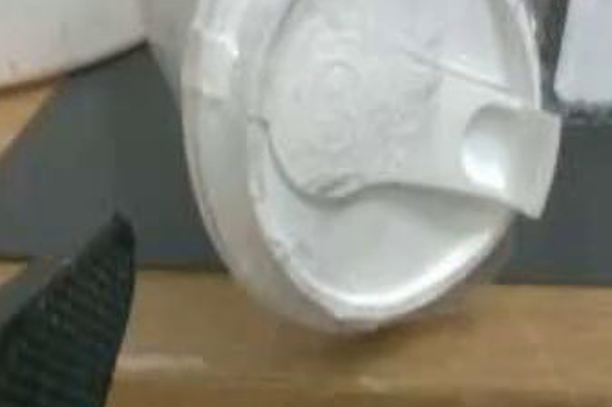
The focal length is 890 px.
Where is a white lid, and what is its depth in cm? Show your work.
Pixel: (369, 139)
Edge pixels: (188, 137), (532, 31)
Apparent size = sqrt((532 - 188)**2 + (137 - 31)**2) = 360 px
Physical size ~ 8.1 cm
Distance from the camera = focal length * physical size / apparent size = 890 * 8.1 / 360 = 20.0 cm
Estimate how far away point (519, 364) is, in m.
0.217
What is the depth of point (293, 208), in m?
0.194
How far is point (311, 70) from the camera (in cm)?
19.1
